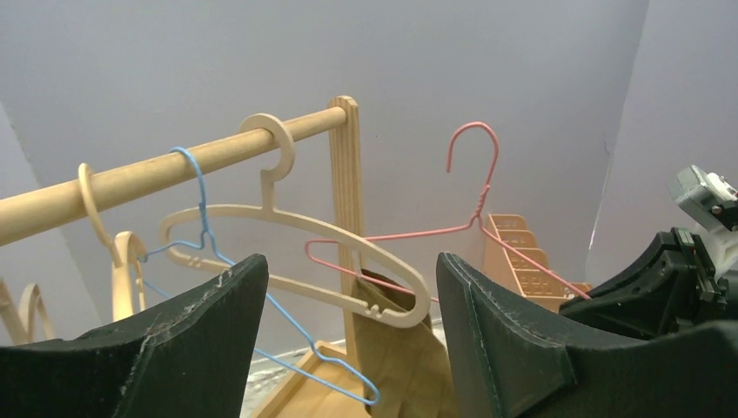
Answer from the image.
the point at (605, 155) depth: 93.5 centimetres
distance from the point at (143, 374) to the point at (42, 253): 71.7 centimetres
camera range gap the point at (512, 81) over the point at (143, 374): 71.3 centimetres
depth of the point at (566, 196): 95.2 centimetres
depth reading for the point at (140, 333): 7.2 centimetres
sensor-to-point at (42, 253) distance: 59.1 centimetres
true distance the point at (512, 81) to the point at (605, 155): 35.7 centimetres
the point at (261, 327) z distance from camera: 84.5 centimetres
